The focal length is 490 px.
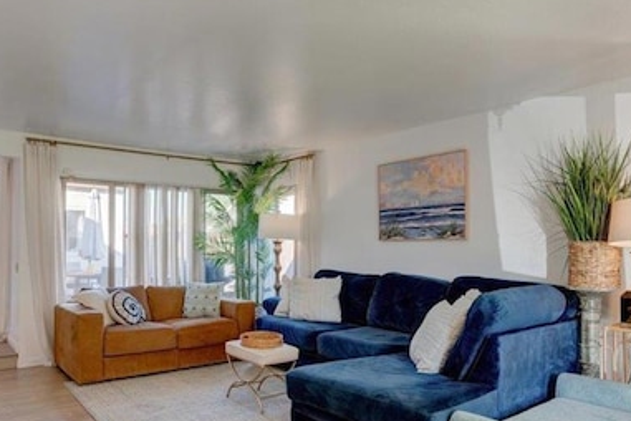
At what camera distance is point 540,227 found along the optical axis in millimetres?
3768

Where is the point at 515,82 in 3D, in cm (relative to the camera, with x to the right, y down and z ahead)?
(132, -84, 344)

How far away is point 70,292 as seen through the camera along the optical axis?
5.28m

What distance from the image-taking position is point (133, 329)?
14.4 ft

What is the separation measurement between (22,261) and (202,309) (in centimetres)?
183

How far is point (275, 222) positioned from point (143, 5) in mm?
3307

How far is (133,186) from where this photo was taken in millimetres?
5620

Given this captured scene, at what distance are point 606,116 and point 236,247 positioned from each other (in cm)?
407

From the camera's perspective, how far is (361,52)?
2.89 metres

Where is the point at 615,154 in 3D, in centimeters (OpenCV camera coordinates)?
(193, -34, 332)

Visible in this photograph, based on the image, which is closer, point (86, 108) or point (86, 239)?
point (86, 108)

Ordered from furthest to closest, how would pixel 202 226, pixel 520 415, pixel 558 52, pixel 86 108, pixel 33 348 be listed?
1. pixel 202 226
2. pixel 33 348
3. pixel 86 108
4. pixel 558 52
5. pixel 520 415

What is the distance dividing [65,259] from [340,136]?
3157 mm

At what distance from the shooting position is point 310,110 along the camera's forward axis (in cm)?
408

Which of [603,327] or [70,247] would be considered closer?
[603,327]

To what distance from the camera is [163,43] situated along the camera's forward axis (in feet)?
8.91

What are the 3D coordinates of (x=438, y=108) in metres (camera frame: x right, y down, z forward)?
(0.97, -0.80, 4.08)

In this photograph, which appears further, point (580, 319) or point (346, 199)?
point (346, 199)

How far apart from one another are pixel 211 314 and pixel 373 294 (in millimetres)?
1791

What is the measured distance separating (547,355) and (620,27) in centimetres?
176

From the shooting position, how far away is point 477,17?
2.49 m

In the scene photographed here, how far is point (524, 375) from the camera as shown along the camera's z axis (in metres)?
2.67

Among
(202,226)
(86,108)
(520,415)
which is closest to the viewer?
(520,415)
